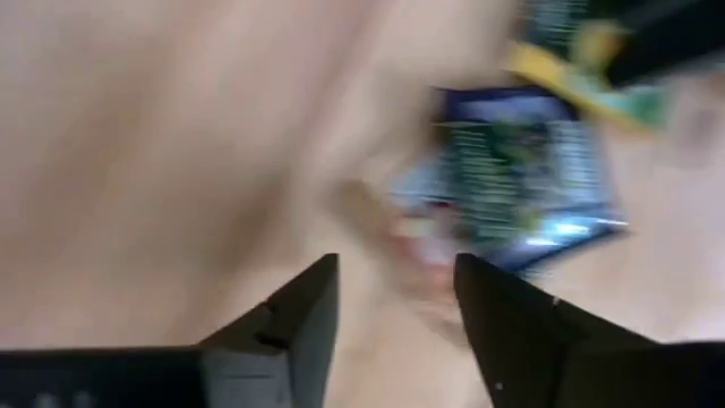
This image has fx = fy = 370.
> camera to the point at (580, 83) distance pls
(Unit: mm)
That's 142 mm.
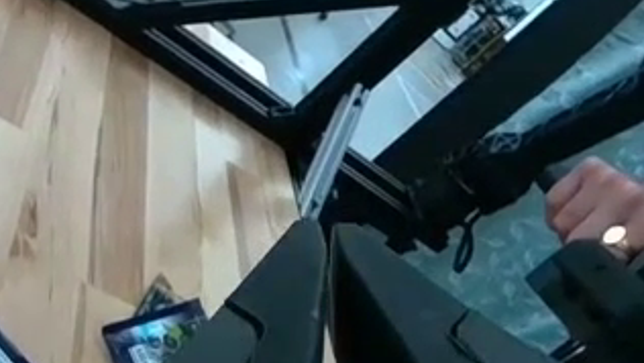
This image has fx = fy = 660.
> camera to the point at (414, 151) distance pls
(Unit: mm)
That's 2696 mm.
